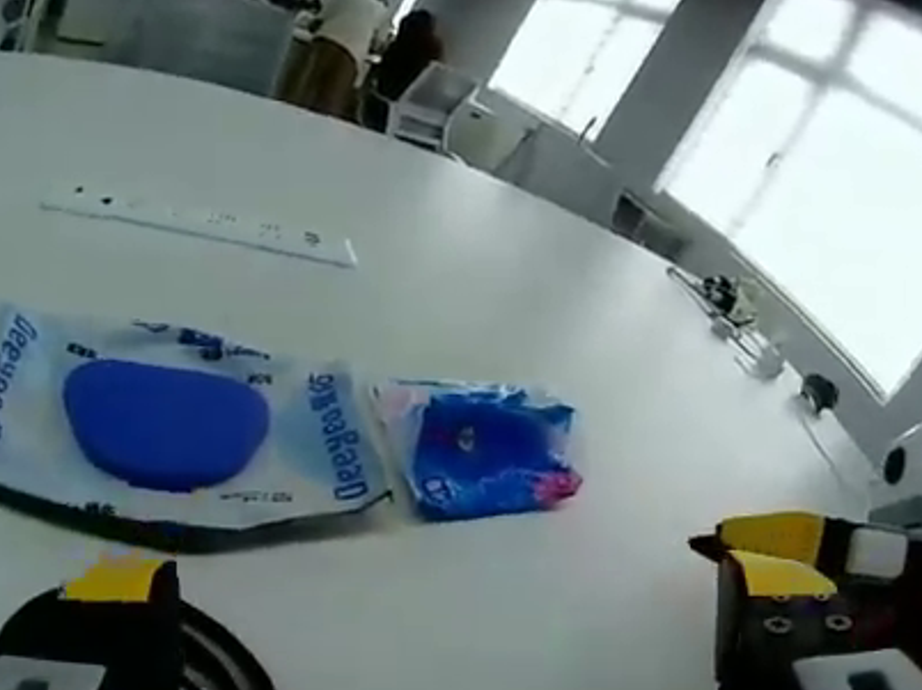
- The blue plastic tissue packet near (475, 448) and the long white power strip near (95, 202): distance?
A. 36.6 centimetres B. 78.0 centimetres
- A
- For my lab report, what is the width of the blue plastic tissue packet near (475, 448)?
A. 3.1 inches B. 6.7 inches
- A
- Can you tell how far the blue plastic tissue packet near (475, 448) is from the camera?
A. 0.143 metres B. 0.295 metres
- B
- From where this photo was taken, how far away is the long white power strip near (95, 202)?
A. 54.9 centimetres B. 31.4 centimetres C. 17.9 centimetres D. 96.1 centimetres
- B
